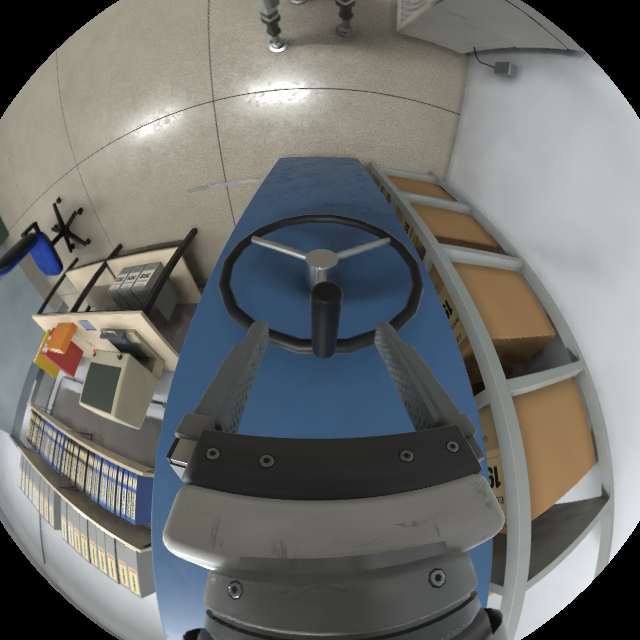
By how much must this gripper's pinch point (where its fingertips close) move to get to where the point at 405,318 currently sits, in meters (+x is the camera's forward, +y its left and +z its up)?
(0.099, -0.103, 0.011)

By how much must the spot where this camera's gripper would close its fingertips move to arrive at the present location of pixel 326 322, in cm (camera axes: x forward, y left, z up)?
(2.2, -0.4, 0.7)

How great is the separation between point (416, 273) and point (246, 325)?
0.826 feet

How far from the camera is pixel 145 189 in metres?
1.03

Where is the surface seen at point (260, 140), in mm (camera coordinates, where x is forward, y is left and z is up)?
(924, 318, 960)

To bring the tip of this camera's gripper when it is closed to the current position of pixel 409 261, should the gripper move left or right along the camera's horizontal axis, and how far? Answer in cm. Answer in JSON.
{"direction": "right", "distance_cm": 14.3}

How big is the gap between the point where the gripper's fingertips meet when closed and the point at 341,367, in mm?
129

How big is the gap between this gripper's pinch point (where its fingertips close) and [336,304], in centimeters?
2.4

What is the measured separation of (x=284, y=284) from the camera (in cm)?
37.3

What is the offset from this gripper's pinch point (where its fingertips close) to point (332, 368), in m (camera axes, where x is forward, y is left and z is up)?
(0.114, -0.014, -0.052)

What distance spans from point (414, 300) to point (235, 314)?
23.0cm

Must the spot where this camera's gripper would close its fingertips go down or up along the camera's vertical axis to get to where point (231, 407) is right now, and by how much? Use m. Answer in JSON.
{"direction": "down", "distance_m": 0.027}

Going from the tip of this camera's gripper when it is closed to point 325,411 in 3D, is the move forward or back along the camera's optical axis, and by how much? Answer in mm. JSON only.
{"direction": "forward", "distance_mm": 80}

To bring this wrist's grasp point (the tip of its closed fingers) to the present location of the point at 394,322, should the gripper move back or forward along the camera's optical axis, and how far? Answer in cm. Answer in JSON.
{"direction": "forward", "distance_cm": 9.2}

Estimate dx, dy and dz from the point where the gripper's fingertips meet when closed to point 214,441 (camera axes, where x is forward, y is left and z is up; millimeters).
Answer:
(-115, 32, -26)

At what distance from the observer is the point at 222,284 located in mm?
297

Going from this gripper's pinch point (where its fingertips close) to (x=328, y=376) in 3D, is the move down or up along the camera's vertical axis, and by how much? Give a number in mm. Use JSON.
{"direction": "down", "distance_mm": 61}

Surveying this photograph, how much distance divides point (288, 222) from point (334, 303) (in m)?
0.31

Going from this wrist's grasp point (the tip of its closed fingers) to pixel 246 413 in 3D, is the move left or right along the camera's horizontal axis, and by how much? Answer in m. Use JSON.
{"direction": "left", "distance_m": 0.088}

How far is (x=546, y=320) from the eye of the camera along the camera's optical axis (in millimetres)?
412
